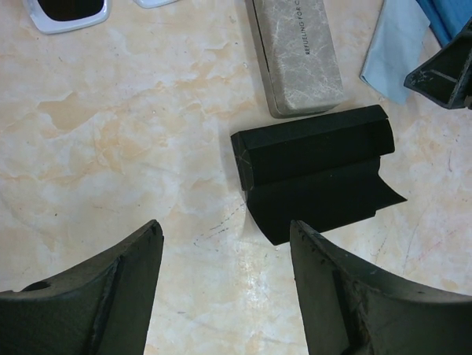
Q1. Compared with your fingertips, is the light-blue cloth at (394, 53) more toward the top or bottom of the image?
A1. top

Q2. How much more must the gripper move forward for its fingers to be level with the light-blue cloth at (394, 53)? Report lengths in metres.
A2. 0.273

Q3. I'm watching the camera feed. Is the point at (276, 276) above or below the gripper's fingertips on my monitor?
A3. below

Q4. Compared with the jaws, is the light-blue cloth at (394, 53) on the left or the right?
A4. right

